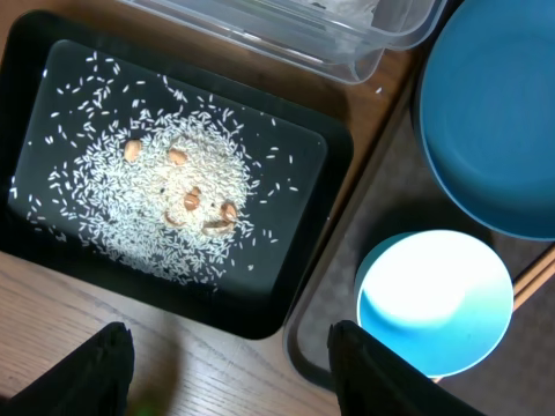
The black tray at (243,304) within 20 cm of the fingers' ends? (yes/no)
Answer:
No
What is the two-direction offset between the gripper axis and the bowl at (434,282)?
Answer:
Go 180 mm to the right and 129 mm down.
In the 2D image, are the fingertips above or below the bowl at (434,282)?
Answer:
The fingertips appear below the bowl at (434,282) in the 2D image.
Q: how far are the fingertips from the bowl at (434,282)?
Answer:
Close to 294 mm.
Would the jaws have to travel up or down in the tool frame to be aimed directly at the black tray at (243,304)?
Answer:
Go down.
